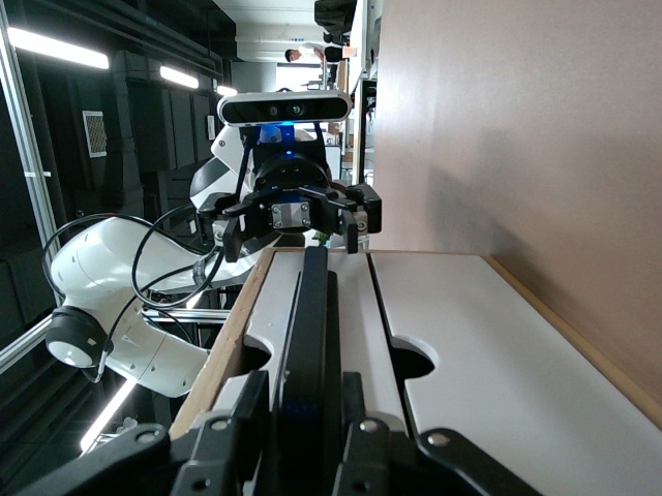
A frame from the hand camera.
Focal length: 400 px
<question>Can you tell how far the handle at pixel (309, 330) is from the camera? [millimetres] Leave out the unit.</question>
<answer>173</answer>
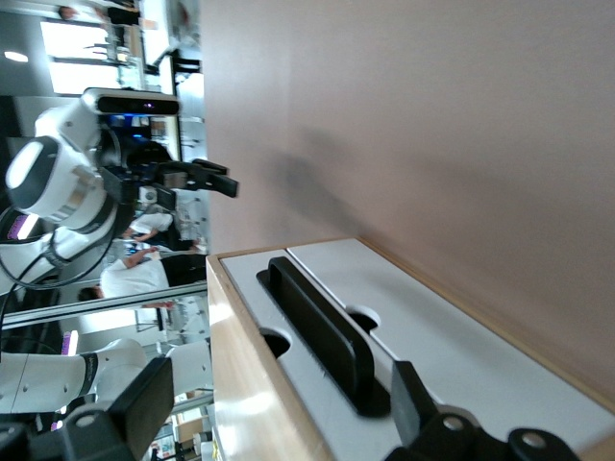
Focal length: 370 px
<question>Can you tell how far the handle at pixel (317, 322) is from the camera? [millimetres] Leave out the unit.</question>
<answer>290</answer>
